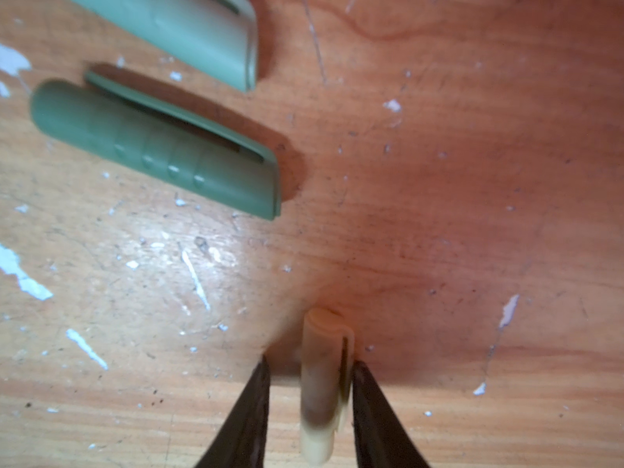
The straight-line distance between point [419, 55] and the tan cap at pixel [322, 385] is 0.094 metres.
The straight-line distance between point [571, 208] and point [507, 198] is 0.019 metres.
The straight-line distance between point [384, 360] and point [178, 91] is 0.103 metres.
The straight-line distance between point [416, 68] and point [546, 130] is 0.039 metres.
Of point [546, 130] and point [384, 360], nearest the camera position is point [546, 130].
